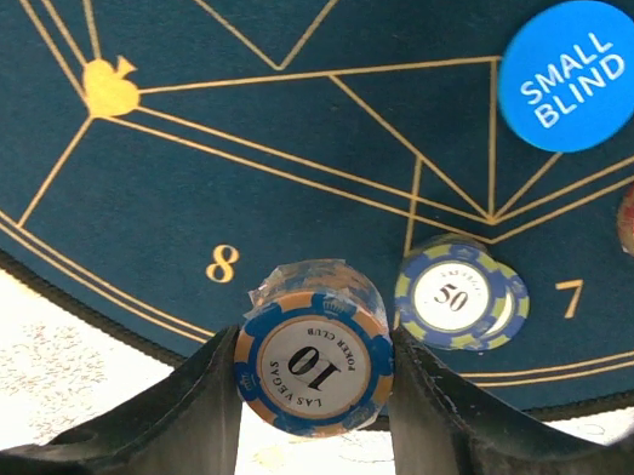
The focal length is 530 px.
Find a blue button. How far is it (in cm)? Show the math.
Position in the image: (575, 61)
Edges: (524, 27), (622, 125)
Span in the image = √((622 - 524)² + (125 - 27)²) = 139 px
Real span ≈ 4.9 cm
Depth = focal length × real span / span in the image = 530 × 4.9 / 139 = 18.7 cm
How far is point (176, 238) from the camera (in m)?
0.216
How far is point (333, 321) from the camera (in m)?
0.126
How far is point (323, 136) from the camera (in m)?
0.199
